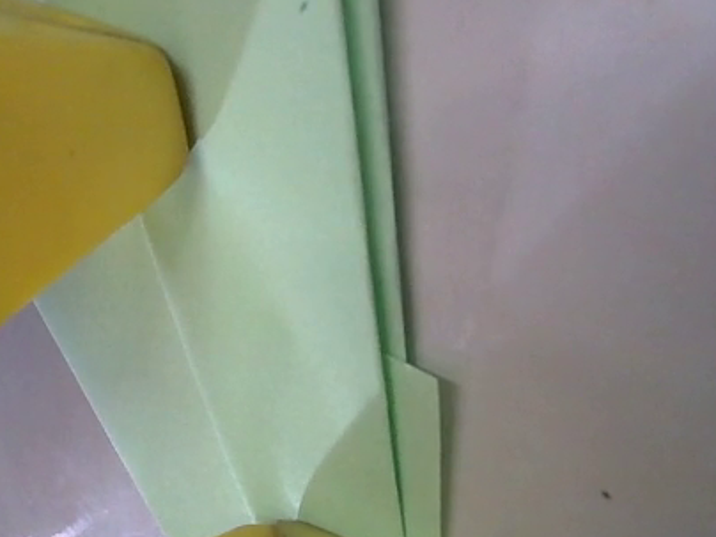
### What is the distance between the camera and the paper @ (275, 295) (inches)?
3.1 inches.

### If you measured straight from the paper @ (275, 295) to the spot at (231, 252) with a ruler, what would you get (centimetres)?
approx 0.8 centimetres

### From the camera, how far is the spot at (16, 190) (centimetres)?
Maybe 6.4 centimetres.

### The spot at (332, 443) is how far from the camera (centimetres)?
Maybe 7.8 centimetres.

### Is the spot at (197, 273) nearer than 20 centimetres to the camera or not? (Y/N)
Y

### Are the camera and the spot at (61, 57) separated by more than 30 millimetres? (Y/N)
Y

